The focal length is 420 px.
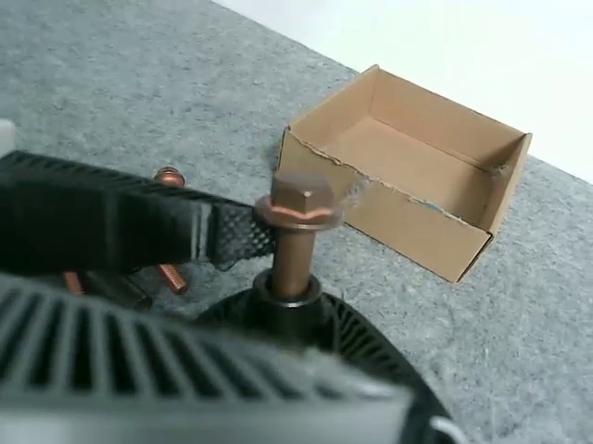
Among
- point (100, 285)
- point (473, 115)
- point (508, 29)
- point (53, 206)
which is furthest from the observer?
point (508, 29)

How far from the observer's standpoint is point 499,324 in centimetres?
26.5

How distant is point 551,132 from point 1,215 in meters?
0.445

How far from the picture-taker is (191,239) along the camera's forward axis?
0.103m

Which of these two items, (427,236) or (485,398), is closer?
(485,398)

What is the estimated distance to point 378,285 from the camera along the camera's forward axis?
26.8cm

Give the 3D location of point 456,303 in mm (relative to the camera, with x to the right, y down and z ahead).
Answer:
(96, 53, 270)

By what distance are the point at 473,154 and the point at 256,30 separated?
0.982ft

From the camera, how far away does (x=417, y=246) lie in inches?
10.82

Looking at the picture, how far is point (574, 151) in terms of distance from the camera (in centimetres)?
40.2

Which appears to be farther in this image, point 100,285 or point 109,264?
point 100,285

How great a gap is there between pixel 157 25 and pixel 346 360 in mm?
480

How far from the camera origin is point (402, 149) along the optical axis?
377 mm

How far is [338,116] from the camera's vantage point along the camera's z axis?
349mm

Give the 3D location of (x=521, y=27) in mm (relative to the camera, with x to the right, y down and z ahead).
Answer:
(190, -174, 373)

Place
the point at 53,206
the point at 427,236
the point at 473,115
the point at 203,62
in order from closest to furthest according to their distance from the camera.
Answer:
1. the point at 53,206
2. the point at 427,236
3. the point at 473,115
4. the point at 203,62

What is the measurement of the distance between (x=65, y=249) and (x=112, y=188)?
0.017 m

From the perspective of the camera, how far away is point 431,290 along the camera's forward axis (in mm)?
273

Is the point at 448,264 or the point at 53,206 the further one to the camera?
the point at 448,264

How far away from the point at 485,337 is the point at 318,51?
0.380 meters

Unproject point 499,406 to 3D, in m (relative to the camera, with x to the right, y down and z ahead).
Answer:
(0.103, 0.099, 0.226)

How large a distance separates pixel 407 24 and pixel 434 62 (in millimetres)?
47

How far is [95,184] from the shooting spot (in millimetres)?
94
